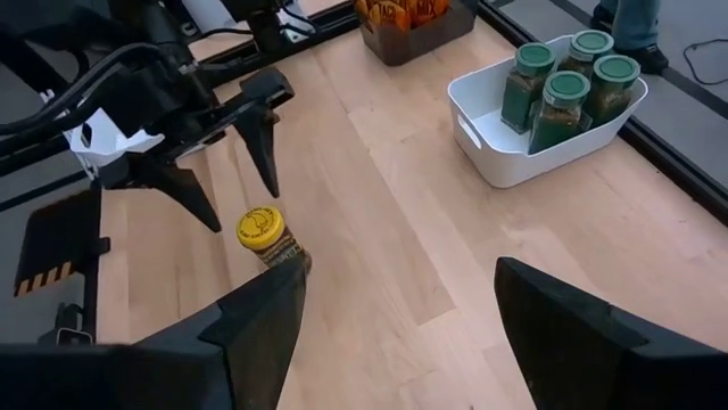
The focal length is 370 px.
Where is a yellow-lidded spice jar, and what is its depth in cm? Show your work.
Location: (266, 238)
Endpoints: (258, 255), (291, 232)
Size in the image = √((291 - 258)² + (255 - 232)²) = 40 px
True size ≈ 4.0 cm
Depth = focal length × true size / size in the image = 370 × 4.0 / 40 = 37.0 cm
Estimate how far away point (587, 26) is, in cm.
183.7
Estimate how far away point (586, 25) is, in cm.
184.4
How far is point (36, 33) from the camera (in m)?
0.238
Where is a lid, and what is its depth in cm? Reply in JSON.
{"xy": [535, 56], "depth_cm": 42.6}
